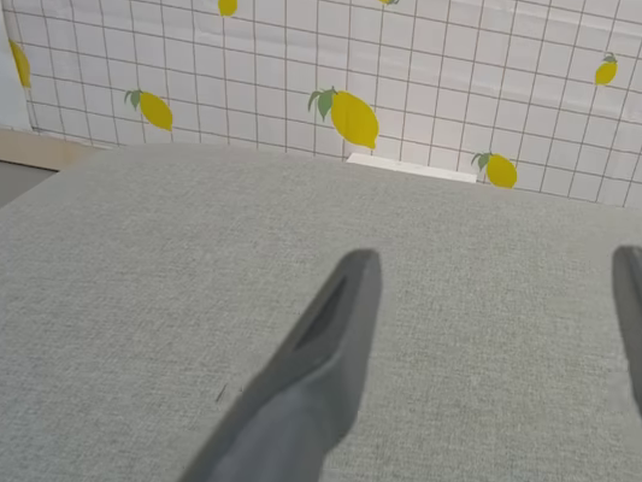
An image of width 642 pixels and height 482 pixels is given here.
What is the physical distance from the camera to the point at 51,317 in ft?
1.07

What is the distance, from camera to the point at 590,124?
2.822ft

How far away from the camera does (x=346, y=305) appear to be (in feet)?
0.33

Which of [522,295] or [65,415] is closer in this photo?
[65,415]

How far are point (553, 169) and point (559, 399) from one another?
74.2 cm

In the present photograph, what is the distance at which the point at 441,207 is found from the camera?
413mm

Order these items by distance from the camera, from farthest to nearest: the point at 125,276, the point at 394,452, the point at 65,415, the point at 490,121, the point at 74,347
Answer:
the point at 490,121 > the point at 125,276 > the point at 74,347 > the point at 65,415 > the point at 394,452

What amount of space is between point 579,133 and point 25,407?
0.83 m

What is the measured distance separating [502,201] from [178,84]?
0.76m

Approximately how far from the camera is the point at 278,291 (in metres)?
0.33

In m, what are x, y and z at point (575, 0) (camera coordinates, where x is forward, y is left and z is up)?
(0.780, -0.360, 0.351)

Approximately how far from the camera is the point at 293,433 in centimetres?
8.3

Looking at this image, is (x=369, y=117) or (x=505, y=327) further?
(x=369, y=117)

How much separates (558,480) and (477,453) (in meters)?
0.03

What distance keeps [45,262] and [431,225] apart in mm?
224

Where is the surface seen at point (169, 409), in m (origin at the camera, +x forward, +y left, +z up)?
(0.270, 0.061, -0.070)

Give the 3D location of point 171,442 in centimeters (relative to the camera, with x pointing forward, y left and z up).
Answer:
(25.5, 5.7, -8.0)

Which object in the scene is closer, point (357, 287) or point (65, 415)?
point (357, 287)

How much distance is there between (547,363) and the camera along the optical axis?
0.901ft

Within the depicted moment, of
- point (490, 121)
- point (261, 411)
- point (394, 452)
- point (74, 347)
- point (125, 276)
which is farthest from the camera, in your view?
point (490, 121)

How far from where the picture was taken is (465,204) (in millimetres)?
421

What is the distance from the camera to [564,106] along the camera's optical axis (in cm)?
86.0

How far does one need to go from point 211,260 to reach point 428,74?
649mm
